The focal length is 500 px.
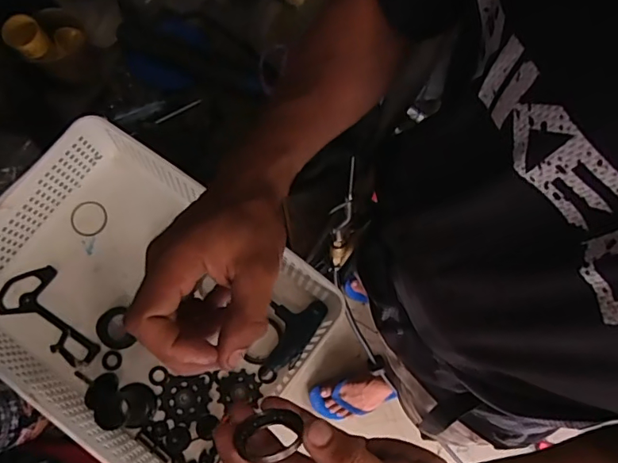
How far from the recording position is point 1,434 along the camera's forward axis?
1.322 feet

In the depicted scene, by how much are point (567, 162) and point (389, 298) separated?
1.003 feet

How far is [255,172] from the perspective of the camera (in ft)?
1.075

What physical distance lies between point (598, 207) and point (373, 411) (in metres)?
1.194

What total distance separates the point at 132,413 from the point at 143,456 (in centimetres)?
4.3

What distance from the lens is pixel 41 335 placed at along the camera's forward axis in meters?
0.516

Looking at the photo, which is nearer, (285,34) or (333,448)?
(333,448)

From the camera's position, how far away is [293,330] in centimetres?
52.1

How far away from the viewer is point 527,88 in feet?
0.806

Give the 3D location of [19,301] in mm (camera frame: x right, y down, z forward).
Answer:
(-312, 76, 528)

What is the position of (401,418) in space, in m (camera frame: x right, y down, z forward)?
(0.248, 0.509, 1.336)

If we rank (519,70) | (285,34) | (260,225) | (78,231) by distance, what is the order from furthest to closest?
(285,34), (78,231), (260,225), (519,70)

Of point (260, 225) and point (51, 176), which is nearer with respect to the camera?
point (260, 225)

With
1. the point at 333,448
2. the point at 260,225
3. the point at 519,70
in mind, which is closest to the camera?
the point at 519,70

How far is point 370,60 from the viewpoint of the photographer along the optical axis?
0.403 meters

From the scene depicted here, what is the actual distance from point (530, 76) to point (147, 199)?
0.441m

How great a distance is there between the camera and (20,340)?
512mm

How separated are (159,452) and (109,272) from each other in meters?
0.197

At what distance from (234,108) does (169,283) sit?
39.6 cm

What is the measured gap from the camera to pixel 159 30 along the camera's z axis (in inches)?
25.42

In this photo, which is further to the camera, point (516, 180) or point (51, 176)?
point (51, 176)

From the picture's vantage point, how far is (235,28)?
679mm

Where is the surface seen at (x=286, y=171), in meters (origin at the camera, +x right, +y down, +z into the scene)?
(-0.016, -0.041, 0.342)
